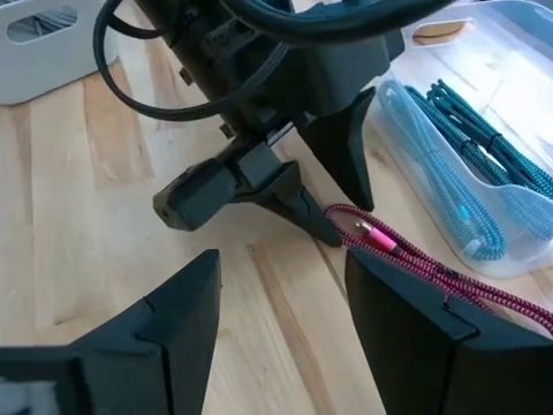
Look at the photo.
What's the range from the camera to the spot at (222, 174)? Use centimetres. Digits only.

18.6

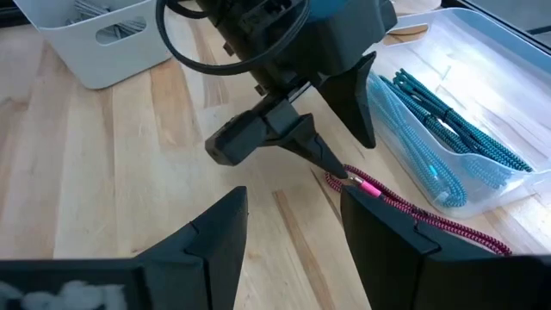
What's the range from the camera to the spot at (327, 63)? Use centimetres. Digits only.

16.9

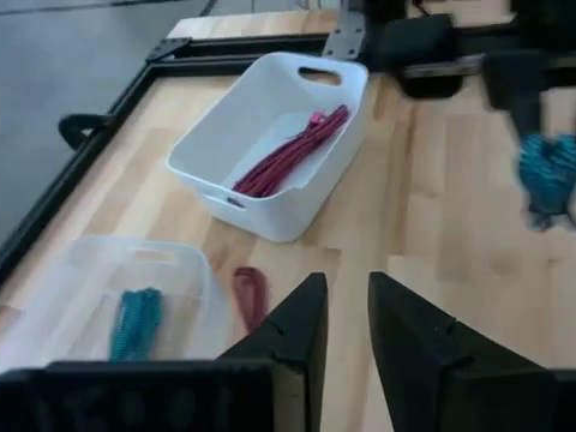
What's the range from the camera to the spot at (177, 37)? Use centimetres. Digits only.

67.3

